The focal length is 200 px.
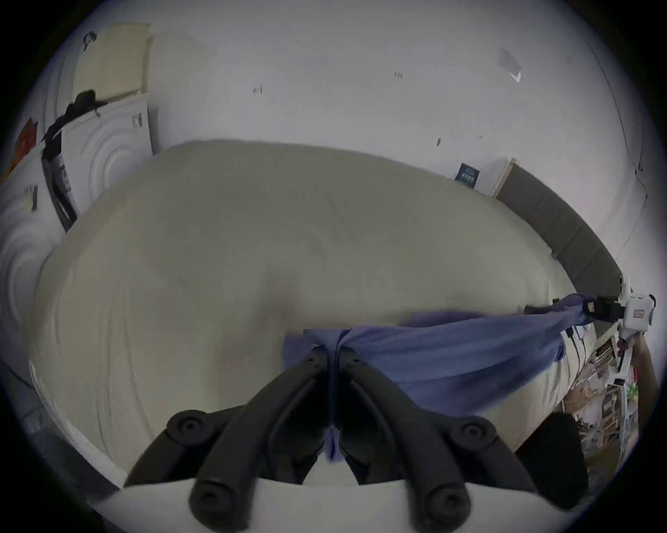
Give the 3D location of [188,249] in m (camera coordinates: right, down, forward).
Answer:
(-0.224, -0.027, 0.250)

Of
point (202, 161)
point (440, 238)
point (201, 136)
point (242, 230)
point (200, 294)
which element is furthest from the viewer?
point (201, 136)

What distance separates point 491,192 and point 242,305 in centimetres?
160.1

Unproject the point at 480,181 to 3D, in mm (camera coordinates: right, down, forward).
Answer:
(997, -587, 1014)

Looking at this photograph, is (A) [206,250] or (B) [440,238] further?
(B) [440,238]

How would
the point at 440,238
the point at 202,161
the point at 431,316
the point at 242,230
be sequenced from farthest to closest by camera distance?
1. the point at 202,161
2. the point at 440,238
3. the point at 242,230
4. the point at 431,316

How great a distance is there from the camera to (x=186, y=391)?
0.13 metres

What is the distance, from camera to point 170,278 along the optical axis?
21.1 centimetres

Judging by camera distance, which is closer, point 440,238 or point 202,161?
point 440,238

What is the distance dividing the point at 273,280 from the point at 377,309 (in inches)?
5.47

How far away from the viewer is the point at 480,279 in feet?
1.10

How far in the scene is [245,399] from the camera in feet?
0.48

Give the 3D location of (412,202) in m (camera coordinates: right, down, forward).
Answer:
(0.221, -0.183, 0.510)

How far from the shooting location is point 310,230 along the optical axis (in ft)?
1.07

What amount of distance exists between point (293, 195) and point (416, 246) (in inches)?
10.91

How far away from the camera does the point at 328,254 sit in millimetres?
296

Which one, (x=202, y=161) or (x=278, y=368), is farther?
(x=202, y=161)

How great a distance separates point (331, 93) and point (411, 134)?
461 millimetres

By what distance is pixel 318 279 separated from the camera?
10.27 inches

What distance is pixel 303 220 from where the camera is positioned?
0.34 metres

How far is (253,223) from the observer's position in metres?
0.32

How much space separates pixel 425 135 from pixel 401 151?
171mm

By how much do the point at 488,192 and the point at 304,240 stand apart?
1.48m
